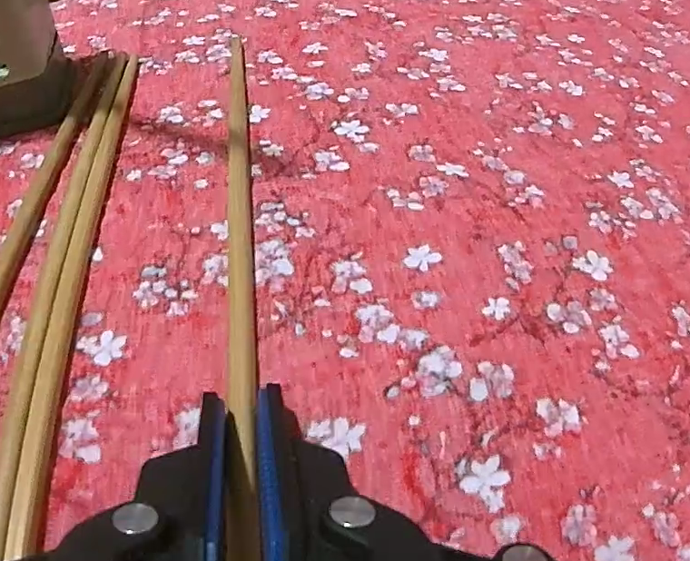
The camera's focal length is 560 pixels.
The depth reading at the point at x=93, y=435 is 12.3 cm.
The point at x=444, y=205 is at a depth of 17.7 cm.
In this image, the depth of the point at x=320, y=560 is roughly 7.3 cm.
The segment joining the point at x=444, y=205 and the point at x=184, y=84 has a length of 12.3 cm.
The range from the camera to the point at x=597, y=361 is 14.1 cm.
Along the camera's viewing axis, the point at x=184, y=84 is 22.0 cm out.
